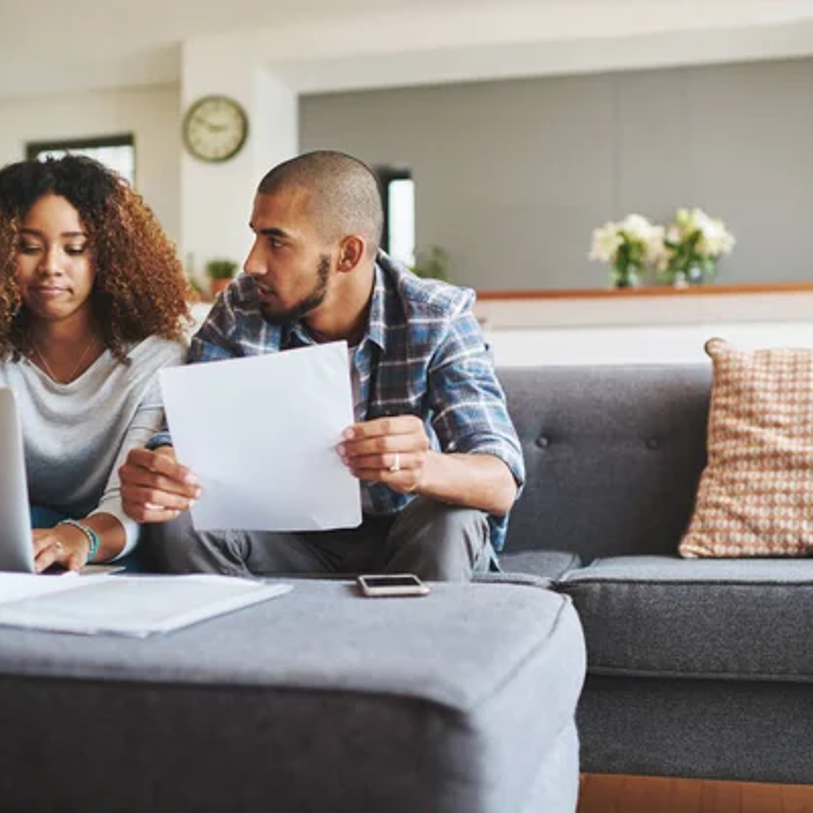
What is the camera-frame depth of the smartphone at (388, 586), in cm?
129.2
